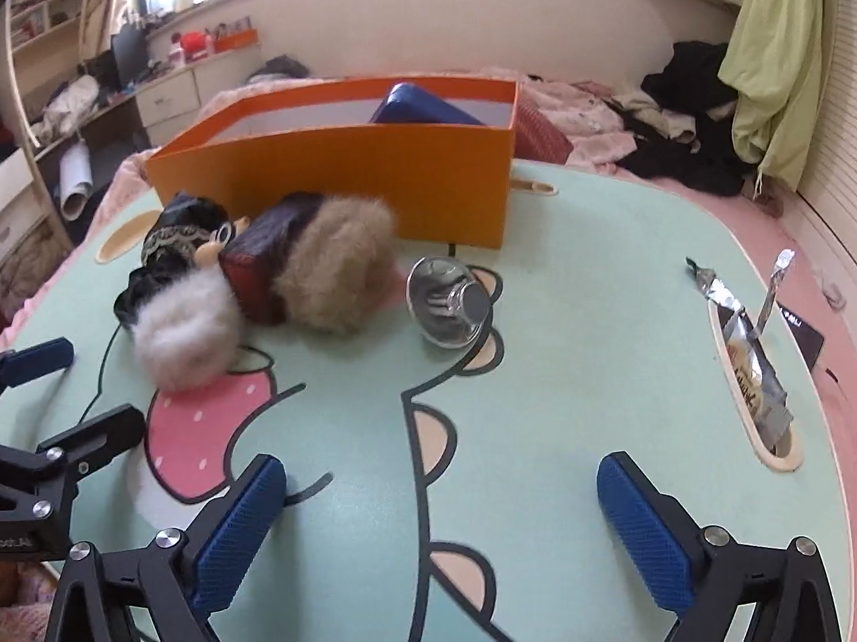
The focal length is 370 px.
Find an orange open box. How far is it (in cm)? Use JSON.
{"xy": [345, 176], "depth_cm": 16.5}
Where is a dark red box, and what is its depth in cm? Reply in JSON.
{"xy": [260, 273], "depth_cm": 13.1}
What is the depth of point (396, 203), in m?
0.175
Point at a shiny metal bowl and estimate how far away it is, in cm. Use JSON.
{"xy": [451, 303], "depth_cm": 13.9}
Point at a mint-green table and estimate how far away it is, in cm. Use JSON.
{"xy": [562, 363], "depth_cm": 14.1}
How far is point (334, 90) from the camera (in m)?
0.232
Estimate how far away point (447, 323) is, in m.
0.140
